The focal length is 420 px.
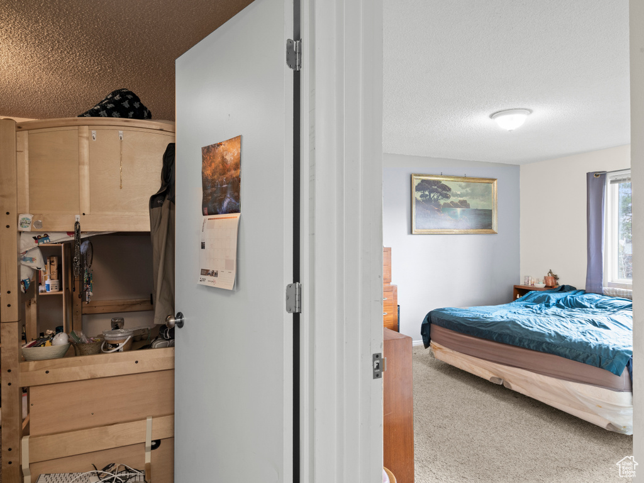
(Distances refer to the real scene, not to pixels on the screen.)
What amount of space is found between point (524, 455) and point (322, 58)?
2.54 m

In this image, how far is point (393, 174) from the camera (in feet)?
16.6

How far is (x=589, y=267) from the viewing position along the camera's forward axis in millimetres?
4855

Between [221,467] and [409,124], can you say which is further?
[409,124]

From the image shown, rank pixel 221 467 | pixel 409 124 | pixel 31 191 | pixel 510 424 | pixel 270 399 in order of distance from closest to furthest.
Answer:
1. pixel 270 399
2. pixel 221 467
3. pixel 31 191
4. pixel 510 424
5. pixel 409 124

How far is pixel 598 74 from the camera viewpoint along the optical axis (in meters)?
2.68

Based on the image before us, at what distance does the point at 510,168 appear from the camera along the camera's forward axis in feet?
19.0

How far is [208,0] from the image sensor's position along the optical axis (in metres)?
1.91

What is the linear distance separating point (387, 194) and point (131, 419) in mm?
3767

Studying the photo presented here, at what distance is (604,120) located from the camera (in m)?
3.69

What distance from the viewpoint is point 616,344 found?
273 cm

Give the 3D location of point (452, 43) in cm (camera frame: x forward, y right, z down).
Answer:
(227, 71, -108)

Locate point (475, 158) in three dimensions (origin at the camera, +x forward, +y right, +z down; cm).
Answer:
(532, 195, -106)

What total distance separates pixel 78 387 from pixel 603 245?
17.5 feet

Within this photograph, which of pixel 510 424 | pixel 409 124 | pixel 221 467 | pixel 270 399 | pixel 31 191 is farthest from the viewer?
pixel 409 124

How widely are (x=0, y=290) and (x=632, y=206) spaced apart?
2.28 m

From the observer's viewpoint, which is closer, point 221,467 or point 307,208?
point 307,208

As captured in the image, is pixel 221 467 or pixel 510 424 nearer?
pixel 221 467

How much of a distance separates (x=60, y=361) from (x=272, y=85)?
59.4 inches

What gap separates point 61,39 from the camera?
7.27 ft

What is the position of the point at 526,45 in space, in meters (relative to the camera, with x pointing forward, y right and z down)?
(2.29, 1.12, -1.07)

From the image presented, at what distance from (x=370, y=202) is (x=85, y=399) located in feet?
5.24

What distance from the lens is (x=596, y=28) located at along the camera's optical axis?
2.11 m
